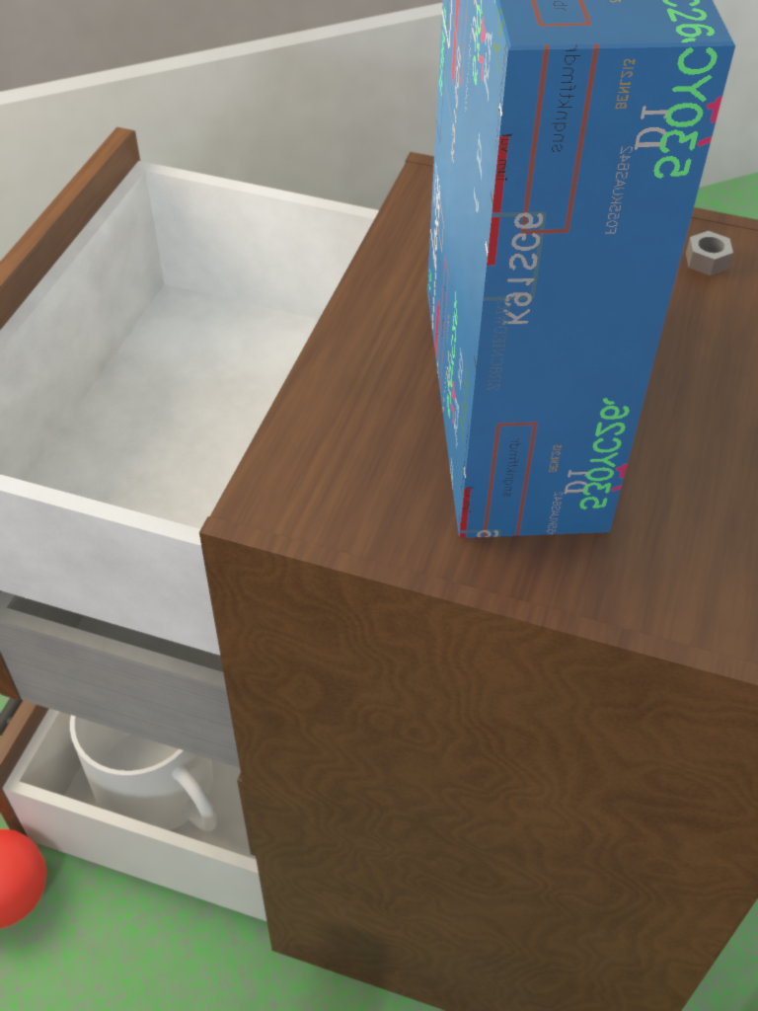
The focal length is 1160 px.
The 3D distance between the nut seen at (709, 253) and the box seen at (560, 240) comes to 23.8 centimetres.
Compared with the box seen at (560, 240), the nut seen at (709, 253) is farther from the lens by 21.0 centimetres.
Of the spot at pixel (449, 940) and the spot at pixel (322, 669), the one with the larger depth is the spot at pixel (449, 940).
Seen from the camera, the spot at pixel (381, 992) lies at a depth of 79.7 centimetres.
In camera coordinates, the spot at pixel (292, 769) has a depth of 58.6 centimetres.
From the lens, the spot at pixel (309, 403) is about 50.2 centimetres away.
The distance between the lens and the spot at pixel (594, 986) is 67.2 centimetres.
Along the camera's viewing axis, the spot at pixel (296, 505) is 46.5 centimetres out.
